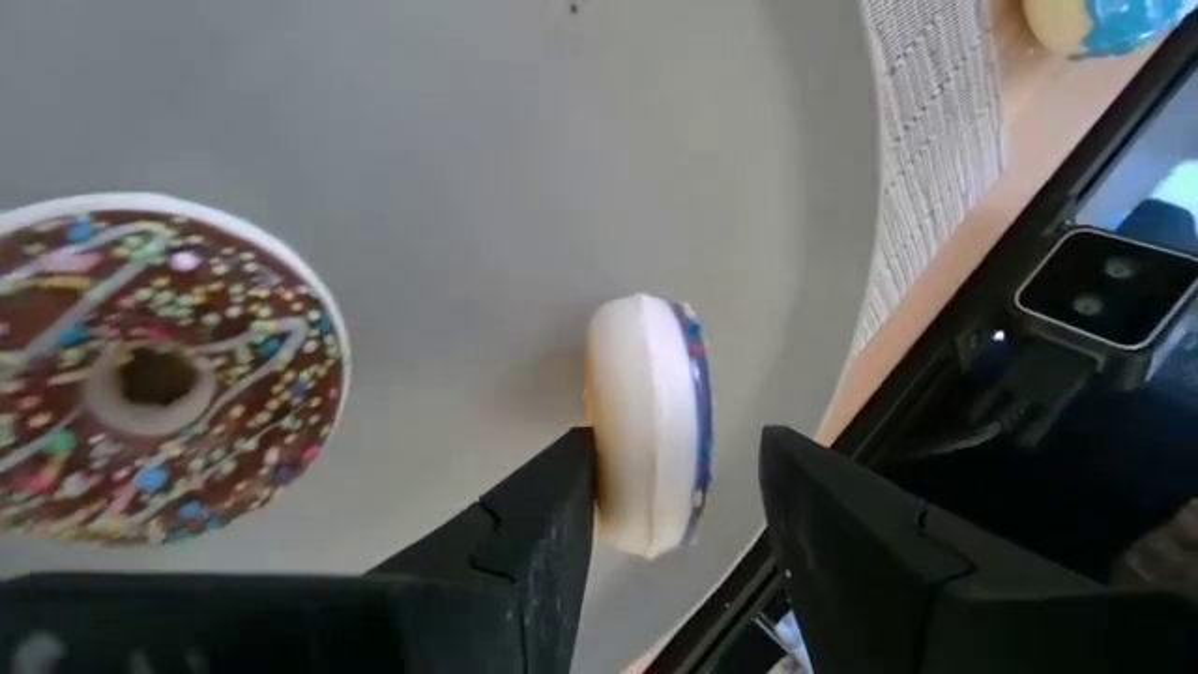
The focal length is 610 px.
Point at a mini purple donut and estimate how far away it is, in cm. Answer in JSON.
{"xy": [652, 440], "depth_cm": 10.0}
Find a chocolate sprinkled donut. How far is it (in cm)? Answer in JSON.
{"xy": [152, 375], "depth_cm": 7.9}
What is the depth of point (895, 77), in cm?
16.4
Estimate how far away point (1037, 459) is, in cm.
21.8
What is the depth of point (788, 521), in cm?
8.6
